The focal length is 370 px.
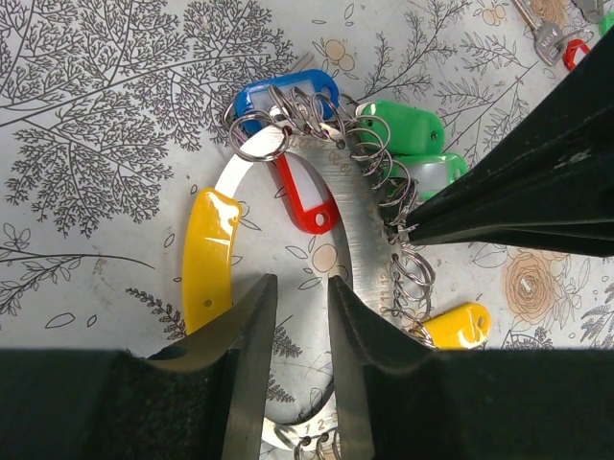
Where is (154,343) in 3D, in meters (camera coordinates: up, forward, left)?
(-0.039, 0.133, 0.055)

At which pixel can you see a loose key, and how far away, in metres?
(547,39), 0.223 metres

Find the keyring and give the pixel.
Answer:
(360,220)

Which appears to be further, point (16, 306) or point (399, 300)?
point (399, 300)

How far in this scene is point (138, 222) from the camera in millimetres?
133

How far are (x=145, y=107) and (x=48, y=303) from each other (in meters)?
0.075

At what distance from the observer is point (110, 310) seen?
128mm

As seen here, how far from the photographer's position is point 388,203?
161 millimetres

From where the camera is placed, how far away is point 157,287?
0.442 feet

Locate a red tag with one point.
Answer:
[575,53]

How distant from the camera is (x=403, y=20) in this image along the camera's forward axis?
0.184 meters

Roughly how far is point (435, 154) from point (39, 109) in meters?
0.159

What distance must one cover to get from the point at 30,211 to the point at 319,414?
0.131 m

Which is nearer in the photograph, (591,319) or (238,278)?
(238,278)

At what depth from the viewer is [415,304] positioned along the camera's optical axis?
17.7 cm

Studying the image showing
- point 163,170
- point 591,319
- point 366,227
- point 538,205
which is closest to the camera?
point 538,205

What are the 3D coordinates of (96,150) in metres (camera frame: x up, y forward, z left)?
(0.029, 0.129, 0.074)

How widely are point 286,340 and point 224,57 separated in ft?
0.383

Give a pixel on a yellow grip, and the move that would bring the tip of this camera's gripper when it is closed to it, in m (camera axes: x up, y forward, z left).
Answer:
[212, 249], offset (0.013, -0.014, 0.031)

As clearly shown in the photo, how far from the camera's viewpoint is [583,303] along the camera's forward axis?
0.224 meters

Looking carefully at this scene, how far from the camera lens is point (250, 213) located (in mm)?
149
